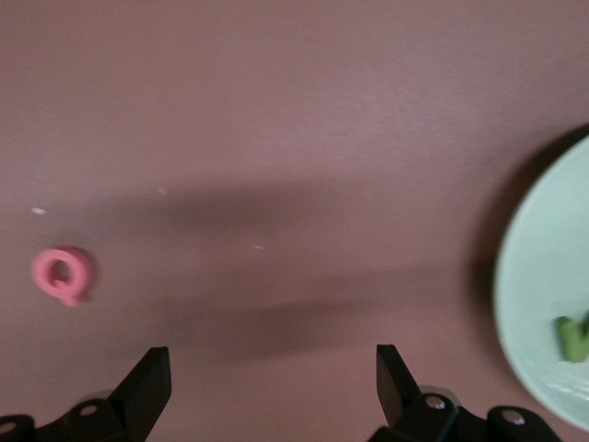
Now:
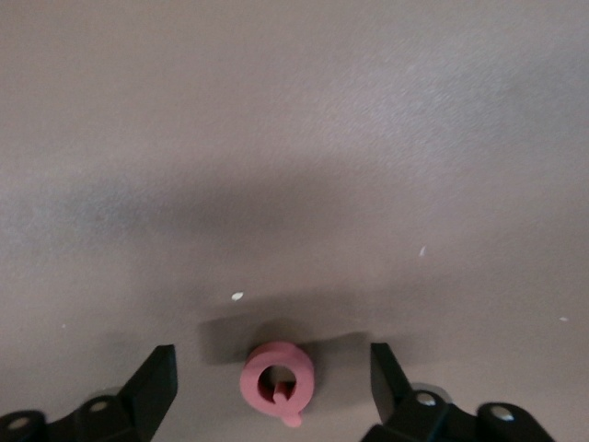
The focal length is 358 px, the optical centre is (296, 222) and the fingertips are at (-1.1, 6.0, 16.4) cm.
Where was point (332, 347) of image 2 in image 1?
[108, 258]
